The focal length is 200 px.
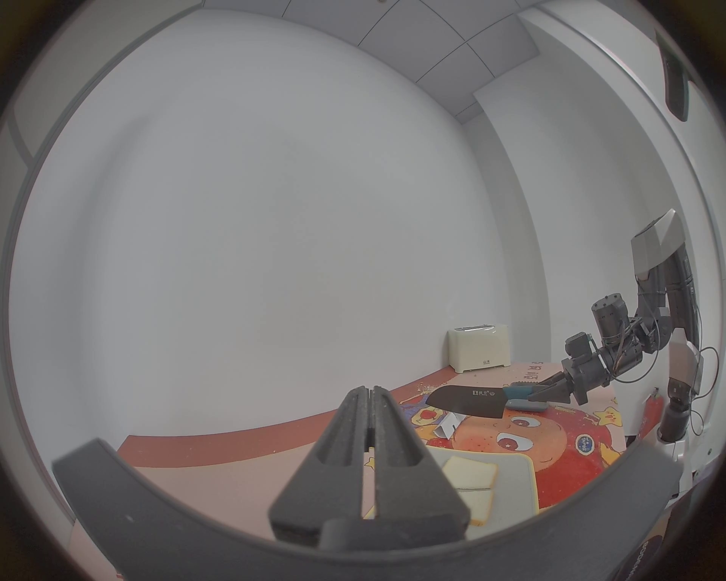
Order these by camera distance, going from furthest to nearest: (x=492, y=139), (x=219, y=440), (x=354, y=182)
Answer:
1. (x=492, y=139)
2. (x=354, y=182)
3. (x=219, y=440)

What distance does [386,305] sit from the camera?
0.619m

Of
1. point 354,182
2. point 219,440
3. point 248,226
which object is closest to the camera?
point 219,440

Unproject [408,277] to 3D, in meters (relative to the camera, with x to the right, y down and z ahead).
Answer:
(0.153, -0.050, 0.691)

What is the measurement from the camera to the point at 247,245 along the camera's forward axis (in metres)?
0.413

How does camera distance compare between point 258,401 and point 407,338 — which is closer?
point 258,401

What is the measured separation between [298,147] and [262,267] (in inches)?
16.07

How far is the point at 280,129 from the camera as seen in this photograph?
1.590 ft

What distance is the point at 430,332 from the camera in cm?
72.4

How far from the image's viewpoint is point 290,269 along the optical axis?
1.527 ft

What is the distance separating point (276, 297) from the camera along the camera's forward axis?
1.438 ft

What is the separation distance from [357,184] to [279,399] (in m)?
0.680

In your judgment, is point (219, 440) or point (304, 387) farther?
point (304, 387)

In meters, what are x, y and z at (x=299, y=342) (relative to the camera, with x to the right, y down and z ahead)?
(-0.159, 0.123, 0.453)

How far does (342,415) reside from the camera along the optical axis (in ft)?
0.215

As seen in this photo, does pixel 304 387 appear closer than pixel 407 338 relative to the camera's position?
Yes

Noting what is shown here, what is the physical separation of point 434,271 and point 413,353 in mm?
348

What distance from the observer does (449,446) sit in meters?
0.276

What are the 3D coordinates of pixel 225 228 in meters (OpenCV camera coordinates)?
(-0.324, -0.145, 0.386)

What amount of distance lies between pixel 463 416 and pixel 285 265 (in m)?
0.536

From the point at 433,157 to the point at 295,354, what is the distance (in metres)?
1.219

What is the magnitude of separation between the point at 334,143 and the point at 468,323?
96.5 cm

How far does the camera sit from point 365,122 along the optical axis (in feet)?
2.319
